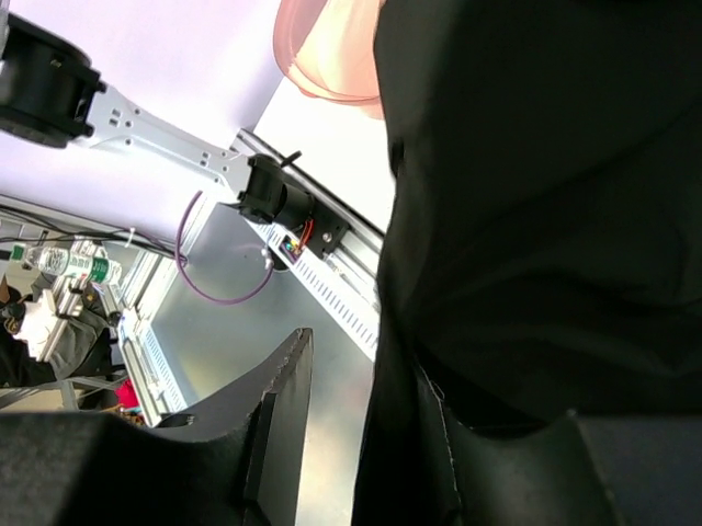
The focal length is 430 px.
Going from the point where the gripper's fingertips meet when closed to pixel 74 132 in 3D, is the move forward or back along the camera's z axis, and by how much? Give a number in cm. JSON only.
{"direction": "forward", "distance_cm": 25.4}

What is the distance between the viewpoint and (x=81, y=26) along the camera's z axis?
643 mm

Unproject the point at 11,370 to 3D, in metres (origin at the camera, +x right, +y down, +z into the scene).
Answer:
(-1.080, 0.325, 1.333)

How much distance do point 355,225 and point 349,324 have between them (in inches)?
5.61

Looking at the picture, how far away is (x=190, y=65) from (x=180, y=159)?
379mm

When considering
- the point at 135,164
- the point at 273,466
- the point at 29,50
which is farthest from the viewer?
the point at 135,164

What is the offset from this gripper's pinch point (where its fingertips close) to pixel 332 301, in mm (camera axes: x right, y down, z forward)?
(-30, 29, 465)

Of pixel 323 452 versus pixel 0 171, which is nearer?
pixel 323 452

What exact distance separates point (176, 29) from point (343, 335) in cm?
58.8

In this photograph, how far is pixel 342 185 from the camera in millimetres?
657

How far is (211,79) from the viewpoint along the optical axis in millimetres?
798

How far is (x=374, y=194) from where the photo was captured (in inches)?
24.22

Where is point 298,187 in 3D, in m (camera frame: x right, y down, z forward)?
(-0.090, -0.128, 0.689)

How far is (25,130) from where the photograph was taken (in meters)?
0.388

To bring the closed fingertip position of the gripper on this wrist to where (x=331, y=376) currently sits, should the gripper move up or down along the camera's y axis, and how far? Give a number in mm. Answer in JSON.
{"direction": "down", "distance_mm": 130}

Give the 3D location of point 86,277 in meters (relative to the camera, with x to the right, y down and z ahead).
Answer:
(-0.656, 0.024, 1.037)

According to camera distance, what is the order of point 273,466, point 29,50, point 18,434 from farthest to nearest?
point 29,50
point 273,466
point 18,434

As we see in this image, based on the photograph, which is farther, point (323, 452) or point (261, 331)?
point (261, 331)

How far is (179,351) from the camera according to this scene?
33.02 inches

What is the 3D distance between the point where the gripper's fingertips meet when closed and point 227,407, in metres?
0.076

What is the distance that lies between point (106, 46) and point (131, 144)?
0.355 metres

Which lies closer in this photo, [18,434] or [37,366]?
[18,434]

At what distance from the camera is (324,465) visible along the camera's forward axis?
0.565 meters

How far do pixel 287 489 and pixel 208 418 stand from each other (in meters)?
0.053

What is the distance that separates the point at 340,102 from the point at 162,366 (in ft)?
2.088

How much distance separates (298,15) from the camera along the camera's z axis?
68.1cm

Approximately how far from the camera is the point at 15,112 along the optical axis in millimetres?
374
